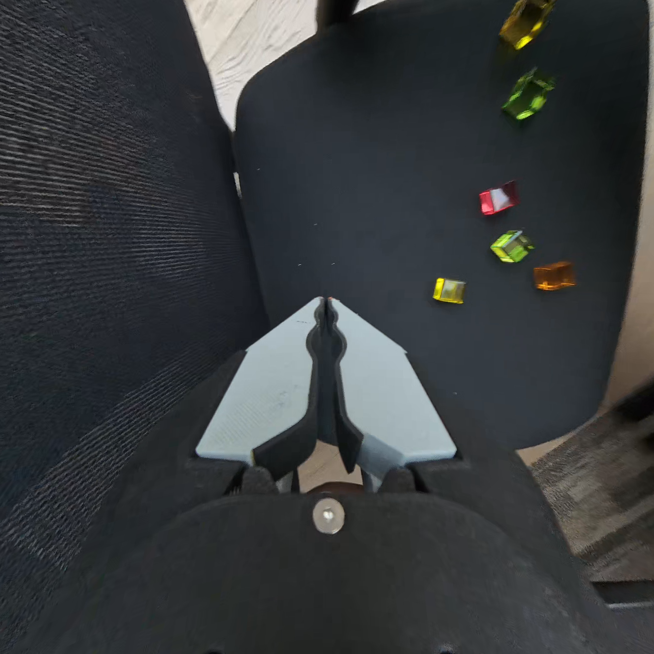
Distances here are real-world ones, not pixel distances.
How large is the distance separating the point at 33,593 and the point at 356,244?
13.19 inches

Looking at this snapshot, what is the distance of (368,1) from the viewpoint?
0.61 metres

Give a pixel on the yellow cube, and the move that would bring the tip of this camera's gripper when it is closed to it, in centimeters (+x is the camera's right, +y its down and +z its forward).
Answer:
(448, 290), offset (13.9, -2.8, 16.0)

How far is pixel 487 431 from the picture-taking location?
7.0 centimetres

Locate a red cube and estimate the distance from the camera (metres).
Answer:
(498, 201), 0.287 metres

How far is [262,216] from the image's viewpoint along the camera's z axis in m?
0.33

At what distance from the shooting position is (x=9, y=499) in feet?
0.34

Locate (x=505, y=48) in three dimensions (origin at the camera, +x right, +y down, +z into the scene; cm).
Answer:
(16.9, -26.3, 25.8)

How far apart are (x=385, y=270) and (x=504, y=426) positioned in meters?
0.26

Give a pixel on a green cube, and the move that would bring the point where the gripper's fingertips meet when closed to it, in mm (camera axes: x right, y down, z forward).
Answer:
[512, 246], offset (200, -73, 143)

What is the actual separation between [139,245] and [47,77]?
0.260ft

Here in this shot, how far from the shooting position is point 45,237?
123 mm

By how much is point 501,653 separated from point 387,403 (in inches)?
1.83

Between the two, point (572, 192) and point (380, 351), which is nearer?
point (380, 351)

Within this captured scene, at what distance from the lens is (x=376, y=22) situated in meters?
0.26

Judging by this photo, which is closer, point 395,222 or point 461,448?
point 461,448

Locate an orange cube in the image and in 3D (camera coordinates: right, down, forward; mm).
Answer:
(554,276), at (256, -57, 309)

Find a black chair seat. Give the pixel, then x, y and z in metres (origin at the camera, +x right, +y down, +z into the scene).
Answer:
(371, 170), at (0.049, -0.172, 0.301)

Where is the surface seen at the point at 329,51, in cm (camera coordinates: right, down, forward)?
(0.2, -26.9, 26.8)

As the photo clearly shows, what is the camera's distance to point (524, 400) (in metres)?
0.36

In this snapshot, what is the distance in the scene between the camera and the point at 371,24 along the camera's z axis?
259mm

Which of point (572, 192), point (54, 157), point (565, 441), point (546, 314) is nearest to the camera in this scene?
point (54, 157)
